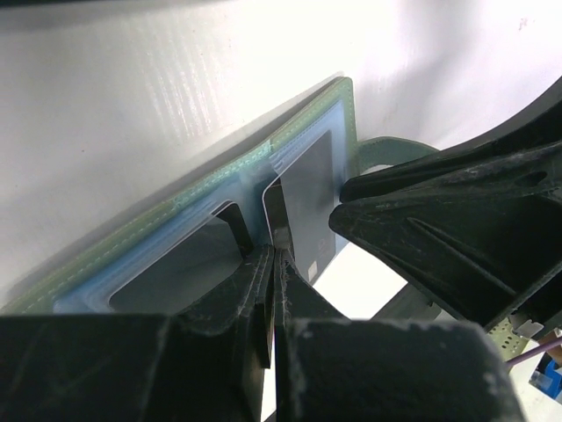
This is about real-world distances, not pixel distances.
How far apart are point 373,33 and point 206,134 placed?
0.099 metres

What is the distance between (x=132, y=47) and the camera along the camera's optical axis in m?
0.100

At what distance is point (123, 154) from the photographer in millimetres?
110

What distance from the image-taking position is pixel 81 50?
92mm

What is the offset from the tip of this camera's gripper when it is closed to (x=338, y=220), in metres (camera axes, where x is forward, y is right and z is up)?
(0.013, 0.032, 0.012)

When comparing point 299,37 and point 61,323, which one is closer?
point 61,323

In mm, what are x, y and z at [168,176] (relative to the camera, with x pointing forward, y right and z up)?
(123, -40, 13)

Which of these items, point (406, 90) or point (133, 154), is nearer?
point (133, 154)

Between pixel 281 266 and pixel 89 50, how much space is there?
8.3 cm

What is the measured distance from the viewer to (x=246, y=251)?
0.502ft

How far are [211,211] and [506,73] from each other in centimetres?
30.2

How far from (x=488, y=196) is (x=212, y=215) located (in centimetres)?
10.6

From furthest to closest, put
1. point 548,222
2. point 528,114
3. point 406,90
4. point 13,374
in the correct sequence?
point 406,90 > point 528,114 > point 548,222 > point 13,374

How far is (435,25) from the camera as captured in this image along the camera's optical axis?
197mm

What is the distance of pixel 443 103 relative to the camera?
24.1 centimetres

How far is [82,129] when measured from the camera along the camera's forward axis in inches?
3.93

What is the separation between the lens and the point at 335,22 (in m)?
0.146

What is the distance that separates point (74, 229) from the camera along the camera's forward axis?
109 mm

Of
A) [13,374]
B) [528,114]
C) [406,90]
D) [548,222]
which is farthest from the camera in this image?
[406,90]

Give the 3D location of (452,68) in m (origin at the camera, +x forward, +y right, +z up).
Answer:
(0.230, 0.116, 0.097)

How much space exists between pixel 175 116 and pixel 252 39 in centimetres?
4.0

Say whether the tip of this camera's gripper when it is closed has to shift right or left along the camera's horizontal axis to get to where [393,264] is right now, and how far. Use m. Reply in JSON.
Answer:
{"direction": "right", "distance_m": 0.056}

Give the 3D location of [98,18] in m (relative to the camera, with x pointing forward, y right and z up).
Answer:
(0.092, -0.049, 0.052)

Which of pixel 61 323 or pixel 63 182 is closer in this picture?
pixel 61 323

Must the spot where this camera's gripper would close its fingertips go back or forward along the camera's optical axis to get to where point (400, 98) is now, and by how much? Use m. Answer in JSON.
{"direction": "forward", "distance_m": 0.053}

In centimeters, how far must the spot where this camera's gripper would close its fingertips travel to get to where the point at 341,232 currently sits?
3.7

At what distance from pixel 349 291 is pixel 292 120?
157 mm
